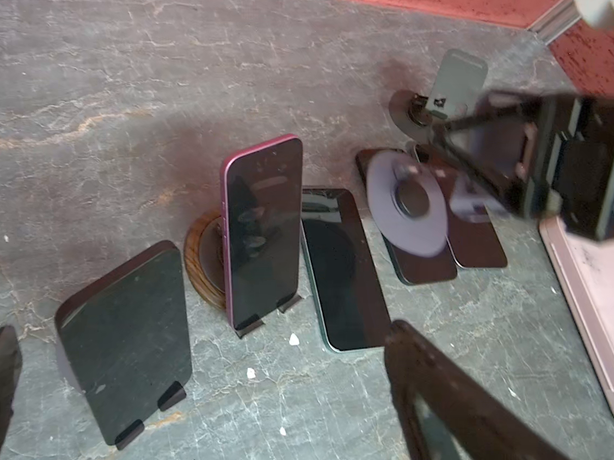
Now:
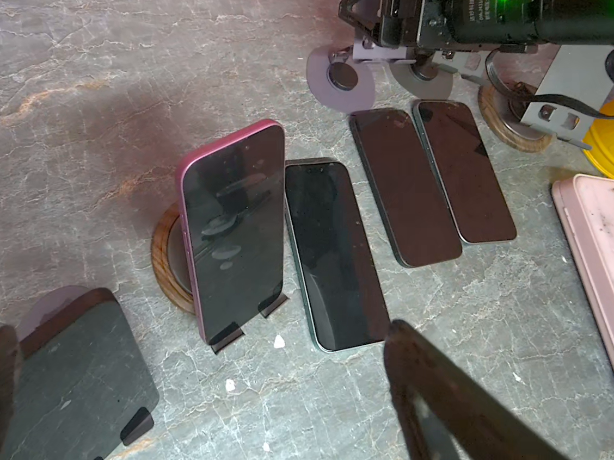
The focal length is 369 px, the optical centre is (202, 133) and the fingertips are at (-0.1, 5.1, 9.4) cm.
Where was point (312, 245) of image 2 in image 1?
[322, 260]
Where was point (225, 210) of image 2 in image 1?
[256, 204]
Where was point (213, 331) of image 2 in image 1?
[239, 318]
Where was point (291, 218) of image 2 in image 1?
[304, 233]
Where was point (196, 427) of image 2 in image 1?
[221, 407]
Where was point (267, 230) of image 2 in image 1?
[287, 232]
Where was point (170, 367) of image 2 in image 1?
[198, 352]
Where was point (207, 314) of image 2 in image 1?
[234, 298]
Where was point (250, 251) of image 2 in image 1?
[273, 247]
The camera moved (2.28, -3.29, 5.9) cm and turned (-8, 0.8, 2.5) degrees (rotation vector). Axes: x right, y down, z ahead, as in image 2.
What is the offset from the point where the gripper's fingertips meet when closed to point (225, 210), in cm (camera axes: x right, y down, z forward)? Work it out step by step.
Same point in image 1: (256, 204)
Lens distortion: small
Corrected for the turn = (256, 204) rotated by (8, -0.8, -2.5) degrees = (252, 149)
Parallax in y = 149 - 210 = -61 px
Pixels from centre = 149 - 133 = 16 px
Depth = (focal length × move down - pixels from centre × move ahead) / parallax = (369 × (-3.29) - 16 × 5.9) / (-61) = (-1214.01 - 94.4) / (-61) = -1308.41 / (-61) = 21.4 cm
Right of the camera ≈ 1.3 cm
Down from the camera ≈ 4.2 cm
Offset = (right, down, depth) - fingertips = (1.3, 4.2, 21.4) - (-0.1, 5.1, 9.4) = (1.4, -0.9, 12.0) cm
Would closing now pinch that exact spot? no
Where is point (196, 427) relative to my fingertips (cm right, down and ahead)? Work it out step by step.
Same point in image 1: (221, 407)
Lens distortion: small
Corrected for the turn = (221, 407) rotated by (8, -0.8, -2.5) degrees = (224, 333)
Parallax in y = 333 - 427 = -94 px
Pixels from centre = 333 - 133 = 200 px
Depth = (focal length × move down - pixels from centre × move ahead) / parallax = (369 × (-3.29) - 200 × 5.9) / (-94) = (-1214.01 - 1180) / (-94) = -2394.01 / (-94) = 25.5 cm
Right of the camera ≈ -0.4 cm
Down from the camera ≈ 19.1 cm
Offset = (right, down, depth) - fingertips = (-0.4, 19.1, 25.5) - (-0.1, 5.1, 9.4) = (-0.3, 14.0, 16.1) cm
Would closing now pinch that exact spot? no
